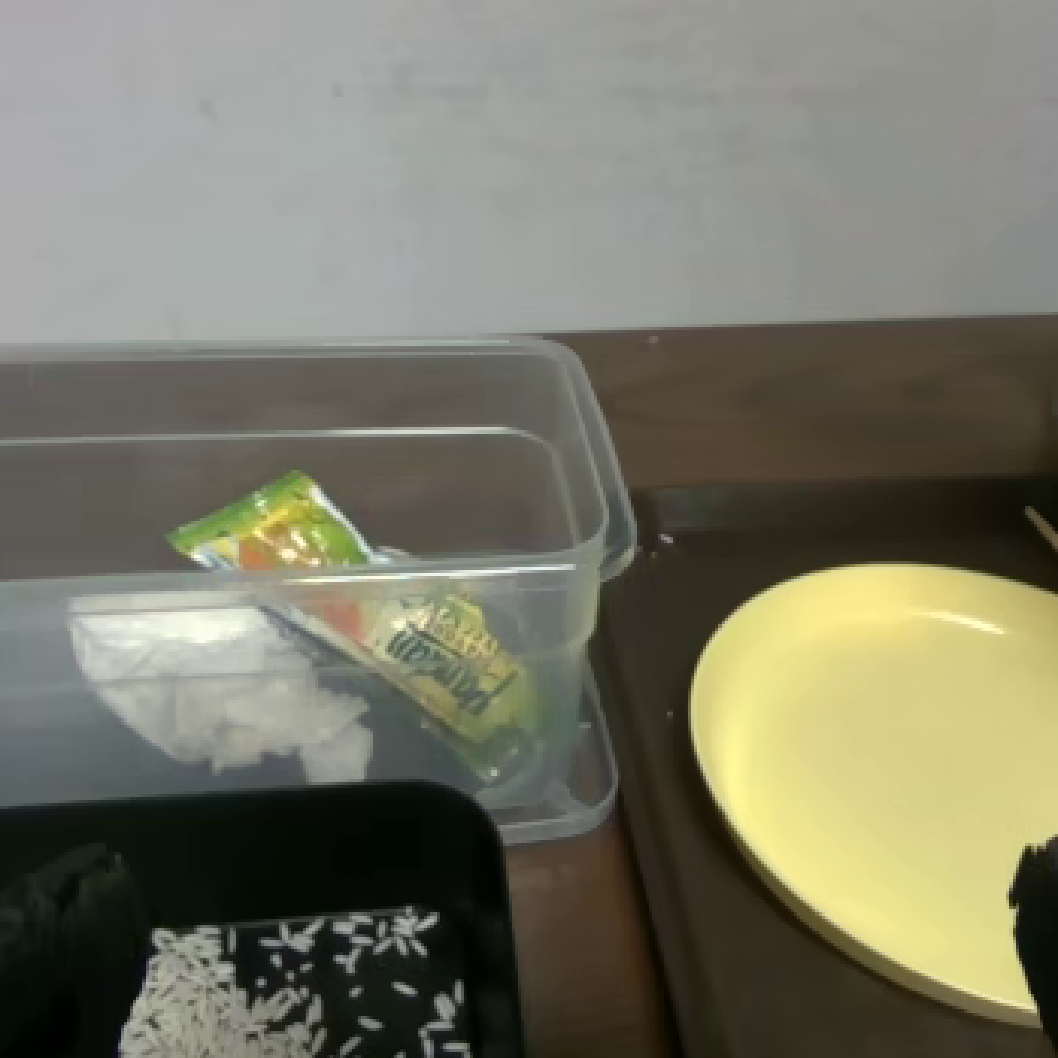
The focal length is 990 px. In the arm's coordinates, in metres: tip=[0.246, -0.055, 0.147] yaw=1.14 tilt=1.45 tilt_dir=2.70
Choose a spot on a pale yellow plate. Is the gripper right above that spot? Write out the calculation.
Pale yellow plate: pixel (941, 716)
Going straight down, the gripper lands: below the image
Offset right in the image ≈ 0.136 m
Offset up in the image ≈ 0.189 m
Image right, in the arm's axes = (cos(yaw), sin(yaw)) = (cos(1.14), sin(1.14)) = (0.418, 0.909)
Image up, in the arm's axes = (-sin(yaw), cos(yaw)) = (-0.909, 0.418)
Move = offset right × image right + offset up × image up = 0.136 × (0.418, 0.909) + 0.189 × (-0.909, 0.418) = (-0.115, 0.203) m
New position = tip + move = (0.246, -0.055) + (-0.115, 0.203) = (0.131, 0.148) m
Length of the move = √((-0.115)² + 0.203²) = 0.233 m
Lined up (within 0.02 m)? 0.233 ≥ 0.02, so no
